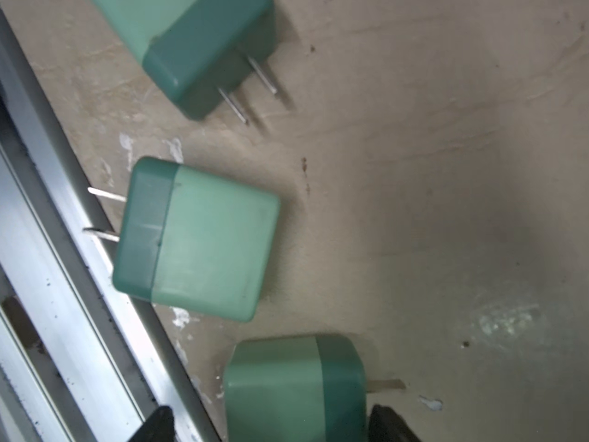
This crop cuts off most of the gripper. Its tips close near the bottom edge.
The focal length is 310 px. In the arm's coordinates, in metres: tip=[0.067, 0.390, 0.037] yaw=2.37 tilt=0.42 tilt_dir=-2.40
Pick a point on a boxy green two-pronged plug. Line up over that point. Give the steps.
Boxy green two-pronged plug: pixel (193, 25)
Spot straight below the gripper: (274, 421)
Gap right in the image ≈ -0.024 m
Gap up in the image ≈ 0.109 m
Image right, in the arm's axes = (cos(yaw), sin(yaw)) = (cos(2.37), sin(2.37)) = (-0.717, 0.697)
Image up, in the arm's axes = (-sin(yaw), cos(yaw)) = (-0.697, -0.717)
Move = gap right · image right + gap up · image up = -0.024 · (-0.717, 0.697) + 0.109 · (-0.697, -0.717) = (-0.059, -0.095) m
Goal = tip + move = (0.067, 0.390) + (-0.059, -0.095) = (0.008, 0.295) m
Distance to move = √((-0.059)² + (-0.095)²) = 0.112 m
Lined up before moving (within 0.02 m)? 0.112 ≥ 0.02, so no
